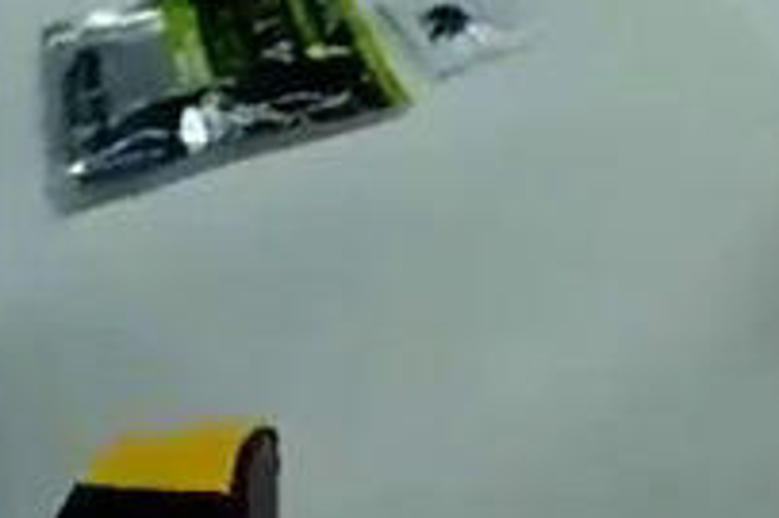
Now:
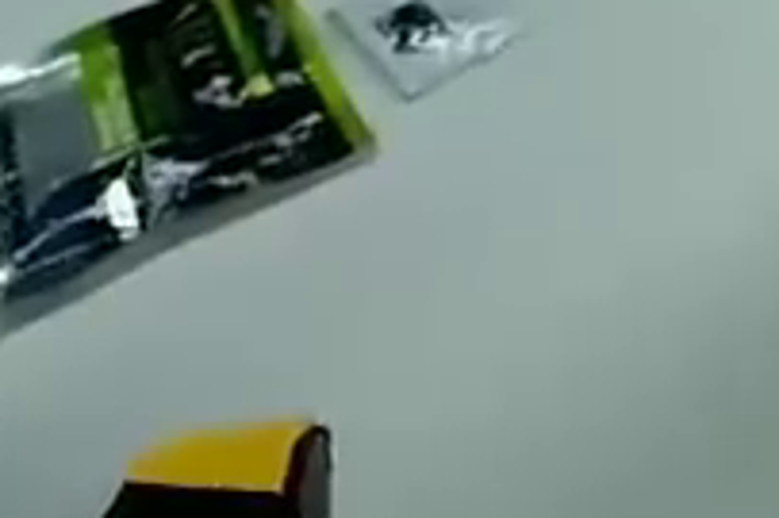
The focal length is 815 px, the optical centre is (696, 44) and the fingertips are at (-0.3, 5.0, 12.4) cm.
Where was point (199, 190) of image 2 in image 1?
[258, 123]
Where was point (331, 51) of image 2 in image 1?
[378, 33]
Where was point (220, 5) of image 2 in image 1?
out of view
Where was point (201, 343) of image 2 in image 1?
[248, 237]
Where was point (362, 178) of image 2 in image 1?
[398, 127]
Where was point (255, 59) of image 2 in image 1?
[313, 32]
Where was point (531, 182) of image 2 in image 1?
[532, 148]
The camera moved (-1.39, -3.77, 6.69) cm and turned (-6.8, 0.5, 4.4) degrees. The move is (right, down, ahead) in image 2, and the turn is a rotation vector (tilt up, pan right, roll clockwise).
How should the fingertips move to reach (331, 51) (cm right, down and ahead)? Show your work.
In image 1: (378, 33)
Lens distortion: noticeable, but triangulation still works here
Corrected for the turn = (378, 33) rotated by (6.8, -0.5, -4.4) degrees = (364, -39)
Shift in y = -39 - 51 = -90 px
Pixels from centre = -39 - 44 = -83 px
Depth = (focal length × move down - pixels from centre × move ahead) / shift = (815 × (-3.77) - (-83) × 6.69) / (-90) = (-3072.55 - (-555.27)) / (-90) = -2517.28 / (-90) = 28.0 cm
Right of the camera ≈ -13.5 cm
Down from the camera ≈ 0.3 cm
Offset = (right, down, depth) - fingertips = (-13.5, 0.3, 28.0) - (-0.3, 5.0, 12.4) = (-13.2, -4.7, 15.6) cm
Would the fingertips close on that exact spot? no
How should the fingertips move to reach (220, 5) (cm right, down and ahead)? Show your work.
In image 1: out of view, so can't triangulate
Depth ≈ 29.3 cm
Right of the camera ≈ -19.5 cm
Down from the camera ≈ -1.6 cm
Offset = (right, down, depth) - fingertips = (-19.5, -1.6, 29.3) - (-0.3, 5.0, 12.4) = (-19.2, -6.6, 16.9) cm
Would the fingertips close on that exact spot? no
